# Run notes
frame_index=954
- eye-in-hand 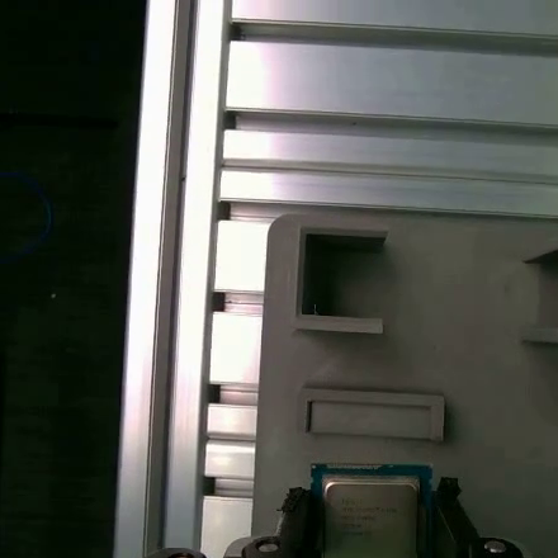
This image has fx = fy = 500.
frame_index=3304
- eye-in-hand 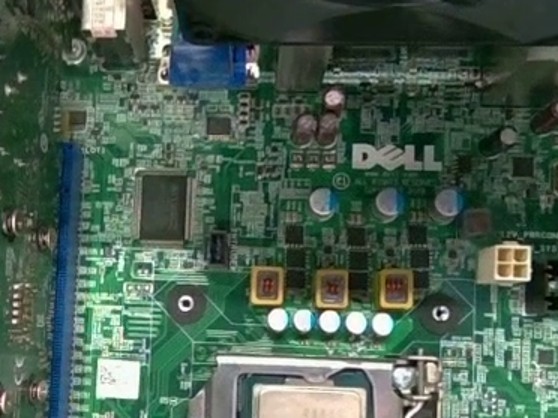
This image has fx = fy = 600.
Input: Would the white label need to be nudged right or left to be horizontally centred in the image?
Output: right
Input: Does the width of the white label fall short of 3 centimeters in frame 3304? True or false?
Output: true
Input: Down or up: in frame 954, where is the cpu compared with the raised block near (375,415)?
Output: down
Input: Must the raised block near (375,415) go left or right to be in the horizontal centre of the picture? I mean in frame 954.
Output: left
